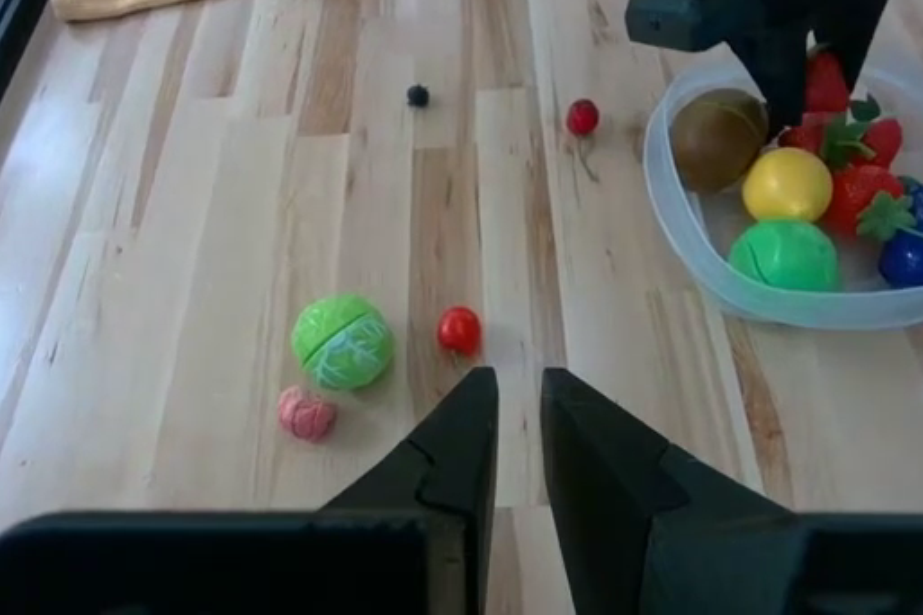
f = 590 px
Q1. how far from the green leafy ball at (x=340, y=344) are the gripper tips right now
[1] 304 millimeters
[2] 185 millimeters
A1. [2]

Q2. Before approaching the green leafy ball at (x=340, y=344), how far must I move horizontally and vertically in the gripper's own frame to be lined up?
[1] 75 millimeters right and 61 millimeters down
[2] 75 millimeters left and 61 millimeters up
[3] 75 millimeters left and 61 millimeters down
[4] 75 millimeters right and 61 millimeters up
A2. [3]

